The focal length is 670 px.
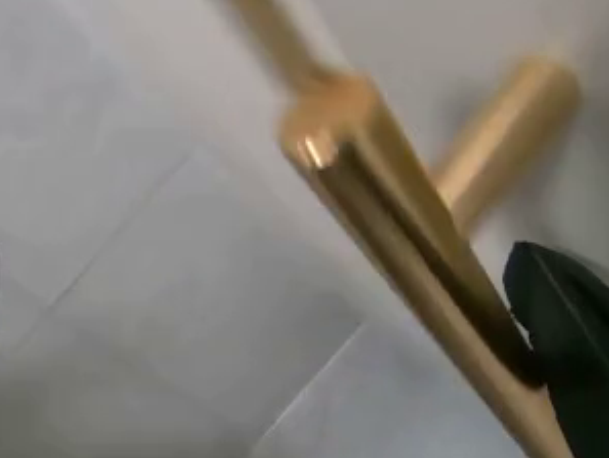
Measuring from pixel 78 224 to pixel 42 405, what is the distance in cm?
21.3

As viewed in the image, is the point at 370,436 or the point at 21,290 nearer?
the point at 21,290

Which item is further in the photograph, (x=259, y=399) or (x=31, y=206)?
(x=259, y=399)

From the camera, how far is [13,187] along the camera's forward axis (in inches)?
21.87

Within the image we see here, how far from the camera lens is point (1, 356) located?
62.2 centimetres

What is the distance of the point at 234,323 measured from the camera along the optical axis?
77.6 cm

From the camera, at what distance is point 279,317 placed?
81.1cm

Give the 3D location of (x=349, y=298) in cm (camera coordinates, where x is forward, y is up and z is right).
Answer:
(85.7, -8.8, 5.3)

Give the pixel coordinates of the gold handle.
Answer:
(423, 292)

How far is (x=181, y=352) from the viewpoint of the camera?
0.749m

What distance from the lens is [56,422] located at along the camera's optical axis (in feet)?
2.267

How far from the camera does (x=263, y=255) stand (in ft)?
2.471

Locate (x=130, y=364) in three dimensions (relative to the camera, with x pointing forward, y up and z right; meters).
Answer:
(0.715, -0.149, -0.193)

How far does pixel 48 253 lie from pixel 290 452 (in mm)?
442

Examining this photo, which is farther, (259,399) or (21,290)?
(259,399)

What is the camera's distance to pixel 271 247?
0.753 meters

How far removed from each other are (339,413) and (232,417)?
13.8 cm

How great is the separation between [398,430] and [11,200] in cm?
52.4
